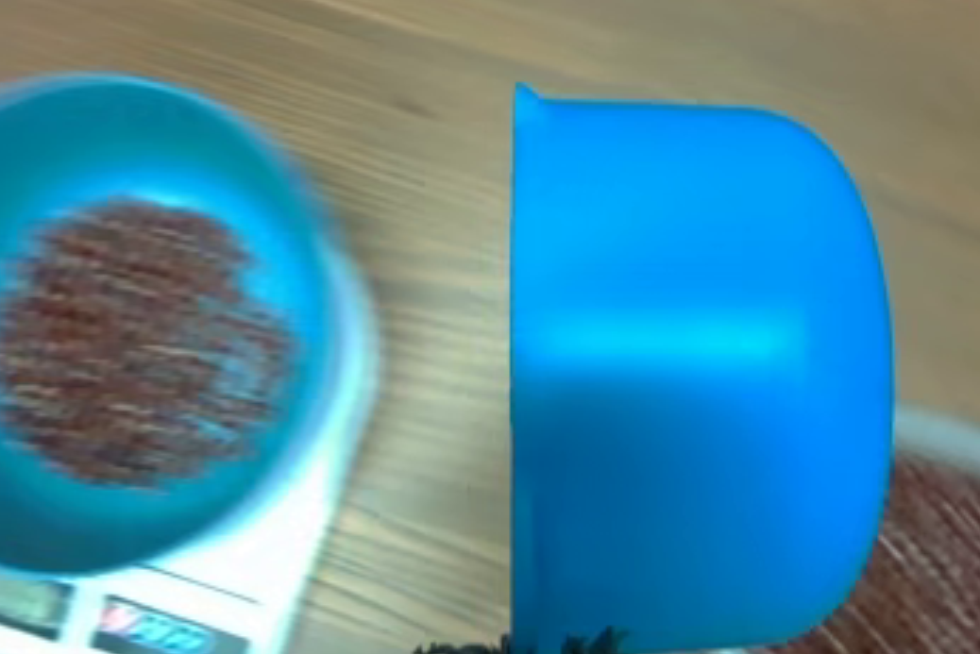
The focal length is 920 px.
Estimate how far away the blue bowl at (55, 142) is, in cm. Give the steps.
Physical size ≈ 16.5 cm
Edges: (57, 78), (82, 573)
Size in the image = √((82 - 57)² + (573 - 78)²) = 496 px
Distance = focal length · physical size / size in the image = 920 · 16.5 / 496 = 30.6 cm
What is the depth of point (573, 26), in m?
0.427
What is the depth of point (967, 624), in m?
0.361
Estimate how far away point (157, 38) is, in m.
0.415
